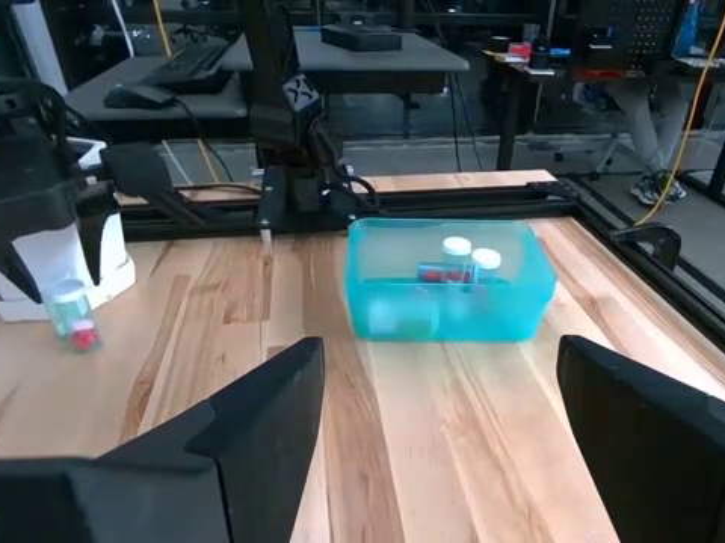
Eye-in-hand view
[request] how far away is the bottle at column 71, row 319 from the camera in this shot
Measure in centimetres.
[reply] 41 cm, roughly.
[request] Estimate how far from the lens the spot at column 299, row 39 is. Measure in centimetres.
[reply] The camera is 111 cm from the spot at column 299, row 39.
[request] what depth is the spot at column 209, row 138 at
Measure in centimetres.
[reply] The depth is 91 cm.
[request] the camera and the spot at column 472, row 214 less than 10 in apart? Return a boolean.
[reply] False
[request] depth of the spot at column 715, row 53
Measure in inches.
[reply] Somewhere near 84 in.
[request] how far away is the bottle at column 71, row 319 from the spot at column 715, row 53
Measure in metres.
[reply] Best guess: 2.78 m.
